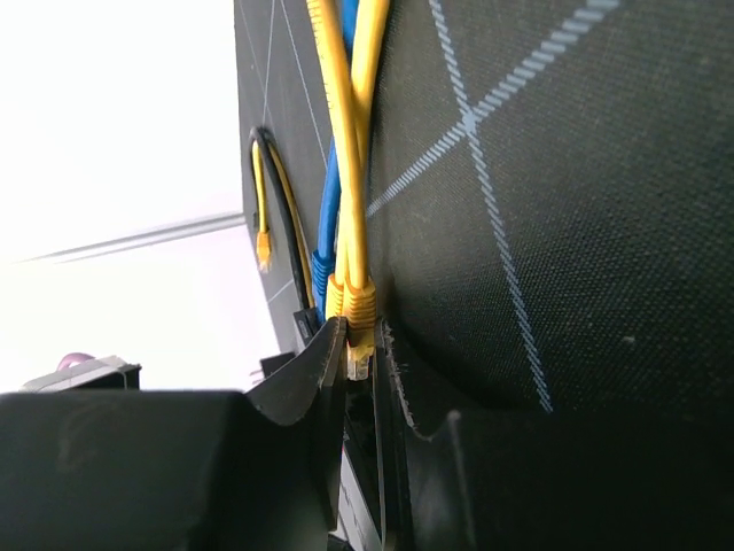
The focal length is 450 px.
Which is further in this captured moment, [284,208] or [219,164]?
[219,164]

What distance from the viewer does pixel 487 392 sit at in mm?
97

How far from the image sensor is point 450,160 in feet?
0.287

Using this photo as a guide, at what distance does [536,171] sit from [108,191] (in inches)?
27.87

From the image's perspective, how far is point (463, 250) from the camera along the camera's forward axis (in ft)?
0.299

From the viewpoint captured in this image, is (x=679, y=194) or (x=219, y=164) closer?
(x=679, y=194)

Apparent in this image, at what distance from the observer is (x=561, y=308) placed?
6.7cm

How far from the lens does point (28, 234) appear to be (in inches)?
28.87

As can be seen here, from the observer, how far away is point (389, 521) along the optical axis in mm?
75

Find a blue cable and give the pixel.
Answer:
(327,230)

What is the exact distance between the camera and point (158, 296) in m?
0.890

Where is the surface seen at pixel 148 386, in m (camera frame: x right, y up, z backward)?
(-0.429, -0.217, -0.869)

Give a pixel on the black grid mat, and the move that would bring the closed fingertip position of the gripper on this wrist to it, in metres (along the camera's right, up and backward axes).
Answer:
(574,230), offset (0.031, 0.024, 0.088)

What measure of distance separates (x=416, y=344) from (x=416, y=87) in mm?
70

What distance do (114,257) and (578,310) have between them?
97.3cm

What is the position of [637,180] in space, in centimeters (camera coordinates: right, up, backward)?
(3.0, 1.1, -5.0)

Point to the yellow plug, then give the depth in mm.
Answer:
[358,308], 139 mm

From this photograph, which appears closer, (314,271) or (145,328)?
(314,271)

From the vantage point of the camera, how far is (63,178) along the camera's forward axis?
1.836 ft

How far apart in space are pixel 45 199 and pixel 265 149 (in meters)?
0.499
